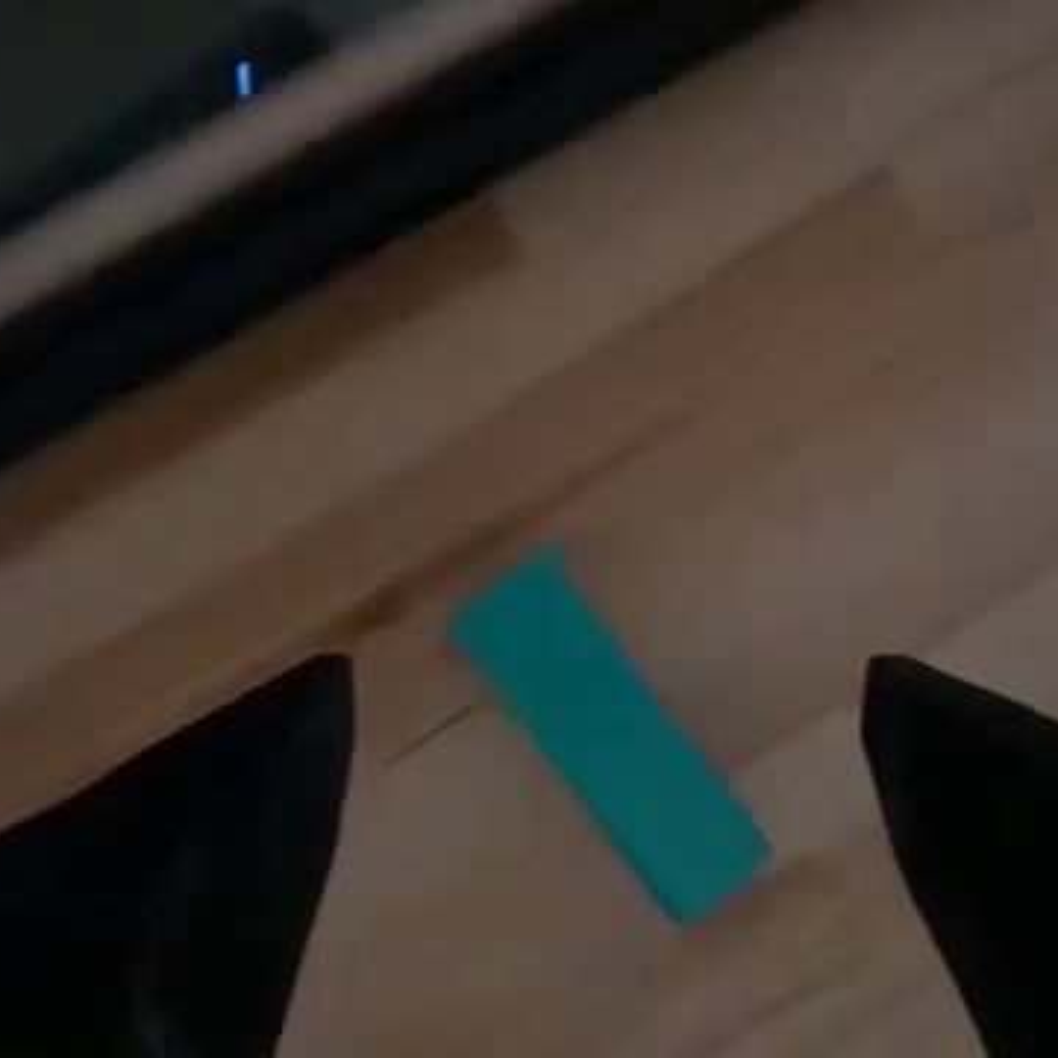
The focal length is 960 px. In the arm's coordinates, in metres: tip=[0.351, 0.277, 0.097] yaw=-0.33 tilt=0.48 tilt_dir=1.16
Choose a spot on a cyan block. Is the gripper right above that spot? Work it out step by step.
Cyan block: pixel (612, 733)
Where the gripper would land: (562, 687)
Offset right in the image ≈ 0.009 m
Offset up in the image ≈ -0.008 m
Image right, in the arm's axes = (cos(yaw), sin(yaw)) = (cos(-0.33), sin(-0.33)) = (0.946, -0.324)
Image up, in the arm's axes = (-sin(yaw), cos(yaw)) = (0.324, 0.946)
Move = offset right · image right + offset up · image up = 0.009 · (0.946, -0.324) + (-0.008) · (0.324, 0.946) = (0.006, -0.010) m
Goal = tip + move = (0.351, 0.277) + (0.006, -0.010) = (0.357, 0.267) m
Length of the move = √(0.006² + (-0.010)²) = 0.012 m
Lined up (within 0.02 m)? 0.012 < 0.02, so yes
